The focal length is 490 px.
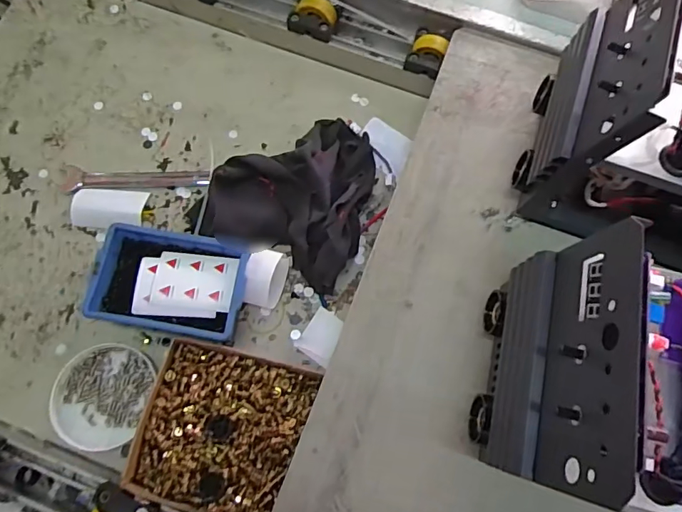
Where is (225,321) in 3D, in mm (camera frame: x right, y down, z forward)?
(-112, 63, 470)

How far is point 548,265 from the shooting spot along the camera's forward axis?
1.116ft

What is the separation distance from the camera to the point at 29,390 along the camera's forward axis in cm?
48.2

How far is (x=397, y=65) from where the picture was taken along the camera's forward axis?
56.4 cm

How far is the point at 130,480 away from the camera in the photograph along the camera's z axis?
0.43m

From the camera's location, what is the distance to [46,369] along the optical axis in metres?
0.49

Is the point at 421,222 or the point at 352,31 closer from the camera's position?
the point at 421,222

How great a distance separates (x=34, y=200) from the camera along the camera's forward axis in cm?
54.5

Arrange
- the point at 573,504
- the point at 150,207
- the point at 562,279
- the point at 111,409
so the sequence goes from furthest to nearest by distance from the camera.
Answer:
1. the point at 150,207
2. the point at 111,409
3. the point at 573,504
4. the point at 562,279

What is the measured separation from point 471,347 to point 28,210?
1.633 ft

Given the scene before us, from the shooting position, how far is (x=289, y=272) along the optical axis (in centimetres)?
52.6

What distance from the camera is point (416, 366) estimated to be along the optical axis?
43.6 centimetres

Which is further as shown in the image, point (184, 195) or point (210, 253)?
point (184, 195)

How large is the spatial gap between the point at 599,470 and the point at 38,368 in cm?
49.5

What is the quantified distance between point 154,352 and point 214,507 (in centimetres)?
16.1

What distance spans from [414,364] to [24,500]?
1.156ft

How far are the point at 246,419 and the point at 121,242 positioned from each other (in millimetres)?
220

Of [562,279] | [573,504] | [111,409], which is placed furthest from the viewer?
[111,409]

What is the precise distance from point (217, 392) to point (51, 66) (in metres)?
0.45

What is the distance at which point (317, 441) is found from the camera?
410 mm

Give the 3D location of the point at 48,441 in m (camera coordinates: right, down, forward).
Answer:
(-0.273, 0.174, 0.458)

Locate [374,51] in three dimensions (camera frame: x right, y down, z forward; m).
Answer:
(0.039, -0.240, 0.567)
